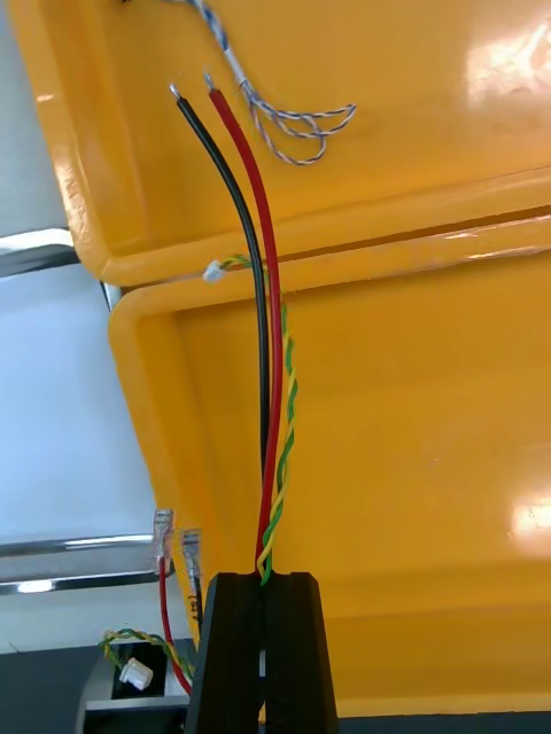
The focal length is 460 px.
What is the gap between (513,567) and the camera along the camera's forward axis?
33.5 centimetres

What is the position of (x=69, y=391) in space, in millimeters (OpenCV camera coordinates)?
(-142, 18, 328)

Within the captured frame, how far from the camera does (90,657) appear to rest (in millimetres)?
397

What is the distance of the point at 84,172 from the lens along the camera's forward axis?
0.731ft

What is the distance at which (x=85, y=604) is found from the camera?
387mm

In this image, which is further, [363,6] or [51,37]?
[363,6]

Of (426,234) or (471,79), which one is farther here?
(471,79)

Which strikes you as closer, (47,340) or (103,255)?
(103,255)

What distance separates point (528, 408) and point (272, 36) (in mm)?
279

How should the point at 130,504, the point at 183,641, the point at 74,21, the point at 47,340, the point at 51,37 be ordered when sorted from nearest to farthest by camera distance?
1. the point at 51,37
2. the point at 74,21
3. the point at 47,340
4. the point at 130,504
5. the point at 183,641

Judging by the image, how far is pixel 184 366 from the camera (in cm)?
30.9

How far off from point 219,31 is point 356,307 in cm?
17.7

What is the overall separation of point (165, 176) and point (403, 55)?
153mm

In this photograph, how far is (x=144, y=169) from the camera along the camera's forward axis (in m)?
0.281

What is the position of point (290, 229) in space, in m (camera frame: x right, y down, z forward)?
(0.012, -0.067, 0.222)

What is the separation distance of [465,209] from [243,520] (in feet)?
0.846

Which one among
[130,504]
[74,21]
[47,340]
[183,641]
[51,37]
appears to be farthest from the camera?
[183,641]

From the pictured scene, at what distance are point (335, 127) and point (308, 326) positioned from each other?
0.391 feet

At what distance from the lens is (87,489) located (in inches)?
13.82

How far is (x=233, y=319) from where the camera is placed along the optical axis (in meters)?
0.302

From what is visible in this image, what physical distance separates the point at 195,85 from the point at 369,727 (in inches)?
17.74

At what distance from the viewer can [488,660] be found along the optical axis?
12.29 inches

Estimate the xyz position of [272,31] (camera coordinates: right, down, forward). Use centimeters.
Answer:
(0.4, -18.9, 25.3)
